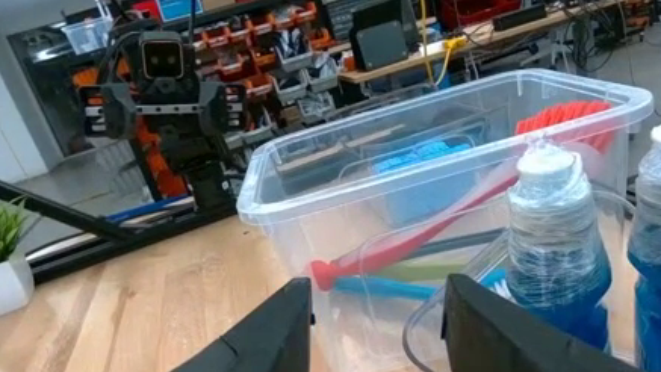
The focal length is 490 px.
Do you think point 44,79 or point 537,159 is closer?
point 537,159

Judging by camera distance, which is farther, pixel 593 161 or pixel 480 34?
pixel 480 34

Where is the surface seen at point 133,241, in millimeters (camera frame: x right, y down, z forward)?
(-290, 82, 711)

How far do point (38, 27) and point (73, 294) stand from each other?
5.128 m

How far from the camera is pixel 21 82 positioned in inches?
188.85

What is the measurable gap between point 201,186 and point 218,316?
0.295 meters

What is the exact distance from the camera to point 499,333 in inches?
2.99

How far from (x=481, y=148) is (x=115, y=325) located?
0.429 meters

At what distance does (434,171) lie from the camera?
0.268 m

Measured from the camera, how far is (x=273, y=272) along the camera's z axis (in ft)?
1.740

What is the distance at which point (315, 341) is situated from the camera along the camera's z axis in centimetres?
39.3

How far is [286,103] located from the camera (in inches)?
91.63

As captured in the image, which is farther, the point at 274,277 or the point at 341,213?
the point at 274,277

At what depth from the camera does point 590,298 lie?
0.181 metres

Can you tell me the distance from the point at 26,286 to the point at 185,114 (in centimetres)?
32.9

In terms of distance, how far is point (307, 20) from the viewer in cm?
225.5

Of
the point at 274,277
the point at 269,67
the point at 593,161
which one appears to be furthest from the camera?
the point at 269,67

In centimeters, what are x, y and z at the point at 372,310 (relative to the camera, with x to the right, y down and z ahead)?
(2.7, 8.0, 31.0)

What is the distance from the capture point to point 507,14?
8.192 ft

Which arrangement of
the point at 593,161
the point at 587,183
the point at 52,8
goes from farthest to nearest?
the point at 52,8 > the point at 593,161 > the point at 587,183

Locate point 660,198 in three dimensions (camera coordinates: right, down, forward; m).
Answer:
(0.119, 0.005, 0.177)

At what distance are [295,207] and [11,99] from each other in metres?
5.511

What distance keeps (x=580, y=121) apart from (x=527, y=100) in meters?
0.158
